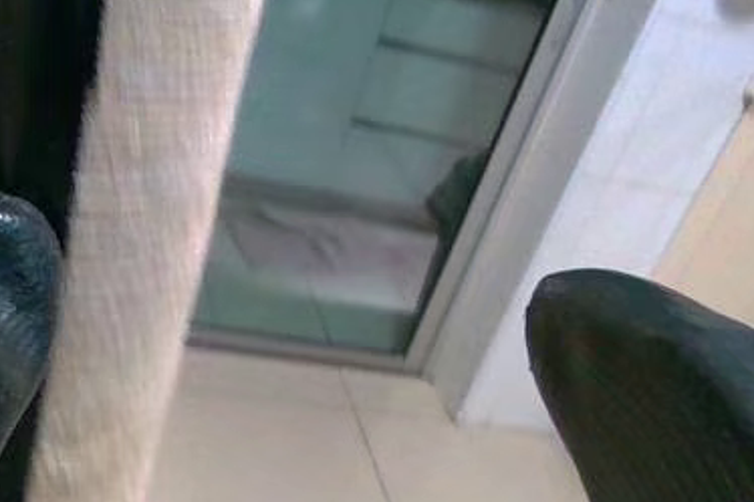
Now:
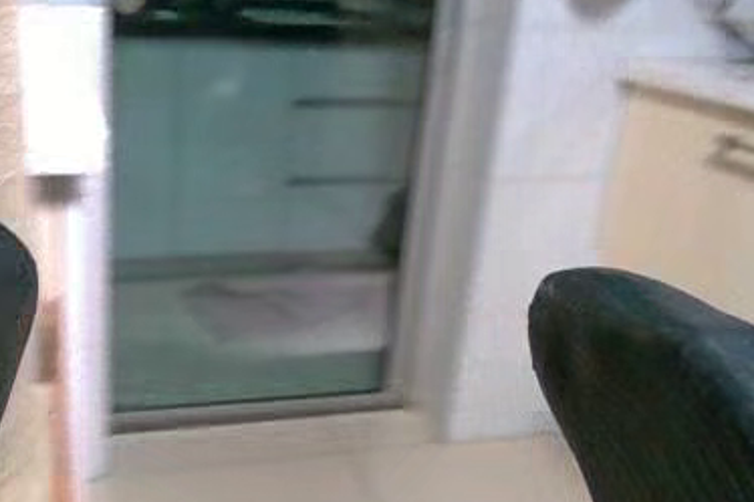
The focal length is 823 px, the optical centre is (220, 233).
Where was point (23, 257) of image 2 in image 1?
on the gripper
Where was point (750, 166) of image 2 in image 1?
out of view
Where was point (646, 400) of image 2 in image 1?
on the gripper
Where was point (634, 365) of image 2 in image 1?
on the gripper
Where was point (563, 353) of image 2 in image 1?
on the gripper
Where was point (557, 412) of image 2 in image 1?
on the gripper
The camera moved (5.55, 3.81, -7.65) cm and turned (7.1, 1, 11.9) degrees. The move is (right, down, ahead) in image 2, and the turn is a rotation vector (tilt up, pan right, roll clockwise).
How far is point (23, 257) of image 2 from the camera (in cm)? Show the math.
Match in image 1: it moves with the camera, so can't triangulate
Depth ≈ 10.0 cm
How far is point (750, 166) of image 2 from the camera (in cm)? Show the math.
Match in image 1: out of view, so can't triangulate
Depth ≈ 107.8 cm
